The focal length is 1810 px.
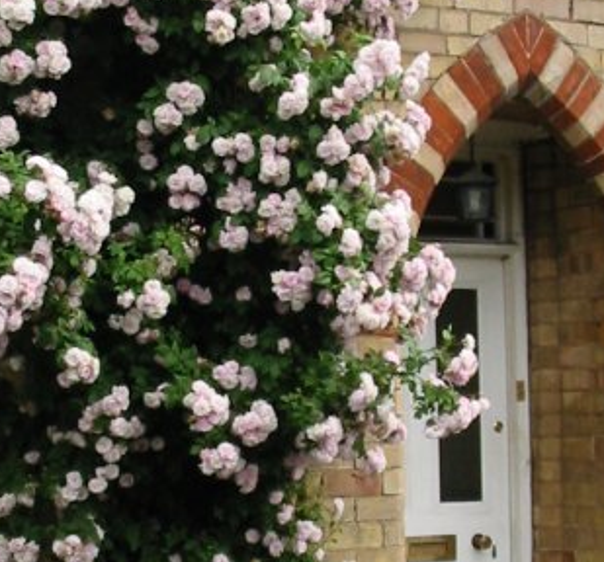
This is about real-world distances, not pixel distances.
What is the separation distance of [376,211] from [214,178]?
1.79 feet

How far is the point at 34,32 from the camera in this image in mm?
5836

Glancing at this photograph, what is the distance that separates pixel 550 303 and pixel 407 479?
104 cm

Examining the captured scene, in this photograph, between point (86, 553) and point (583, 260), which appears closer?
point (86, 553)

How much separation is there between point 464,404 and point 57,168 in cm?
164

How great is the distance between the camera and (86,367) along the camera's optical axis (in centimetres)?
545

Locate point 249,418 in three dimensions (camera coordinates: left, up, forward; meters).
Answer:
(0.17, -0.44, 5.74)

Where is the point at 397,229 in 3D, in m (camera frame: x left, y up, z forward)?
(-0.31, 0.17, 5.89)

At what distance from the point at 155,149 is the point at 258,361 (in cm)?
81

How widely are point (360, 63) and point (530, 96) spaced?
62.9 inches

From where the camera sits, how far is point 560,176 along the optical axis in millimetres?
8166

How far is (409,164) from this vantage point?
6.98m

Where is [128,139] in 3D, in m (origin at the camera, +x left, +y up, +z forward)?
(0.58, 0.47, 6.04)

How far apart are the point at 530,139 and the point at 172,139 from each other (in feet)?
9.04

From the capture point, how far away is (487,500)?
8.24 meters

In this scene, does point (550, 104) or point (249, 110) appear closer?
point (249, 110)

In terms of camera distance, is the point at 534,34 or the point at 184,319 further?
the point at 534,34

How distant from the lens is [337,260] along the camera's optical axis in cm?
584

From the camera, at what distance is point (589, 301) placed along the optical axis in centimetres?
800

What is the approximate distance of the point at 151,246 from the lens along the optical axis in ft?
19.3

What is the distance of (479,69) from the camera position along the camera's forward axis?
23.5ft
